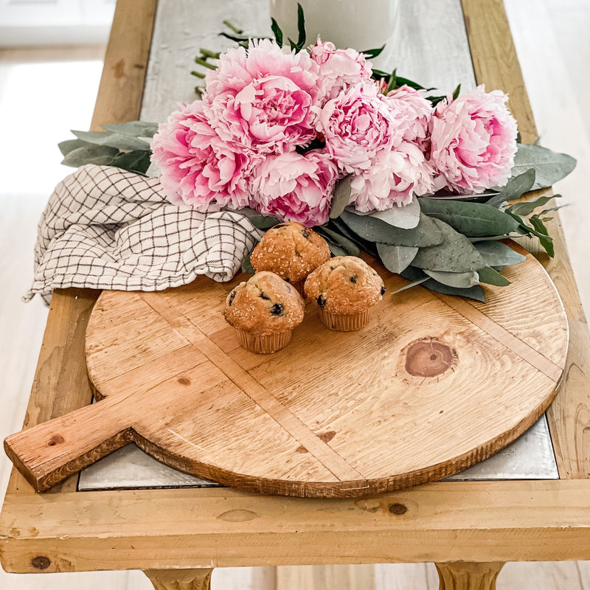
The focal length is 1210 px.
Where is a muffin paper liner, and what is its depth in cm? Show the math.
Position in the image: (264, 341)
Opposite edges: (240, 341), (290, 341)
Size in pixels = 290 - 240 = 50 px
Real size ≈ 4.8 cm
Depth = focal length × real size / size in pixels = 1210 × 4.8 / 50 = 116.2 cm
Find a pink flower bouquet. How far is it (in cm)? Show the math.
Position in the image: (350, 158)
Opposite edges: (77, 132), (549, 209)
Size in pixels = √((549 - 77)² + (209 - 132)²) = 478 px
Real size ≈ 49.4 cm
Depth = focal length × real size / size in pixels = 1210 × 49.4 / 478 = 125.1 cm
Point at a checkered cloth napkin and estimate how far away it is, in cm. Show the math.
Position in the image: (130, 235)
Opposite edges: (37, 233), (254, 242)
Size in pixels = √((254 - 37)² + (242 - 233)²) = 217 px
Real size ≈ 23.1 cm
Depth = focal length × real size / size in pixels = 1210 × 23.1 / 217 = 128.8 cm
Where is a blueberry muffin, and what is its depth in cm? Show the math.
Position in the image: (264, 312)
Opposite edges: (260, 353), (268, 272)
Size in pixels = √((268 - 260)² + (353 - 272)²) = 81 px
Real size ≈ 7.7 cm
Depth = focal length × real size / size in pixels = 1210 × 7.7 / 81 = 115.0 cm
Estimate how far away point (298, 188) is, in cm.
125.0
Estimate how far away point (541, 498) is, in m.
1.066
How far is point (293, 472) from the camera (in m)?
1.054
